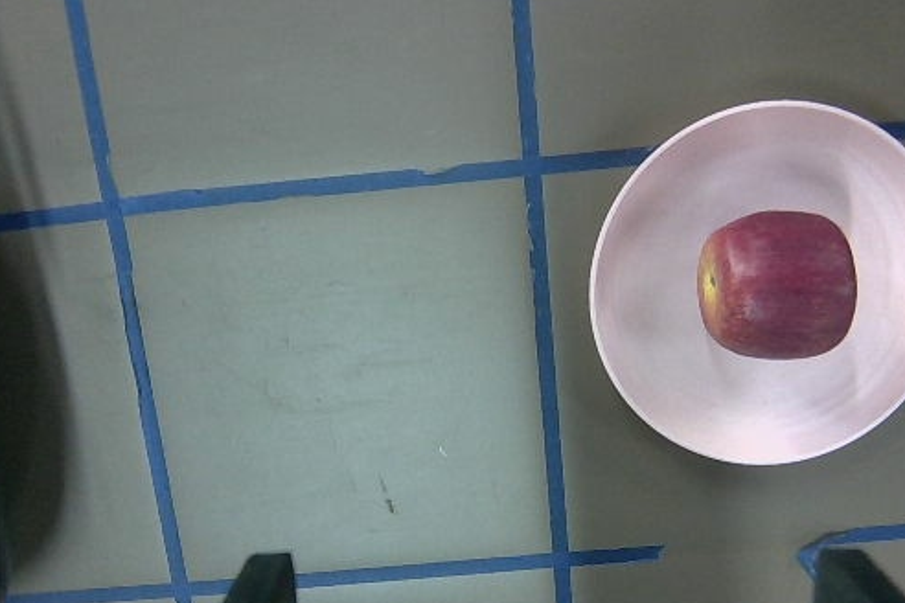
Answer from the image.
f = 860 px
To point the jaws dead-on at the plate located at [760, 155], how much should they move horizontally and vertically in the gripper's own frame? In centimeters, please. 12.6 centimeters right, 8.5 centimeters up
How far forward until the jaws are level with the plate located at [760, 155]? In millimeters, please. 332 millimeters
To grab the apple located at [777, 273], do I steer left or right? right
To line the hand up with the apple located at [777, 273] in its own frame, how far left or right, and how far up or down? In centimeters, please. 11.9 centimeters right, 2.8 centimeters up
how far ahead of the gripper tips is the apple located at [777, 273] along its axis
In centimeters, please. 26.5 centimeters
